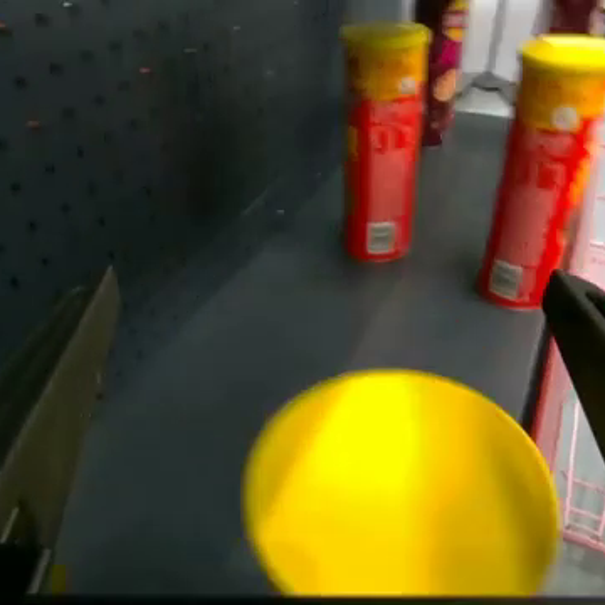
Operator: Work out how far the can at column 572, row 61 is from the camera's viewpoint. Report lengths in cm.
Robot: Looks like 36.8cm.
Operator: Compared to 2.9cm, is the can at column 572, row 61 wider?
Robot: Yes.
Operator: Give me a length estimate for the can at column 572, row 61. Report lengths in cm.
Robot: It measures roughly 21.8cm.
